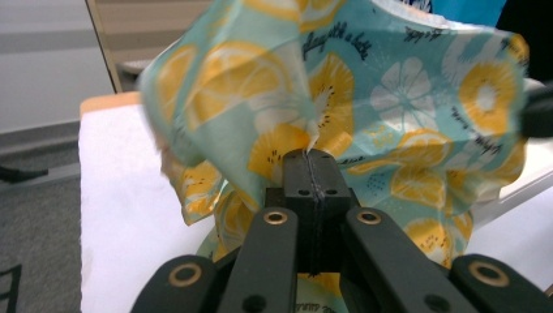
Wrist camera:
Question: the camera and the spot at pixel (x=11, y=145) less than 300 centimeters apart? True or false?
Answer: true

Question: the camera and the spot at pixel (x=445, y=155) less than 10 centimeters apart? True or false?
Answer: false

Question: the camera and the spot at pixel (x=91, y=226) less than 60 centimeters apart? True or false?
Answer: true

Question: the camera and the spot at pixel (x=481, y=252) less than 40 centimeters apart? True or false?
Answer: true

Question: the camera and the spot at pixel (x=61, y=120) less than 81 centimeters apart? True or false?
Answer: false

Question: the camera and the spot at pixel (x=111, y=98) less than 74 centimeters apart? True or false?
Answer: true

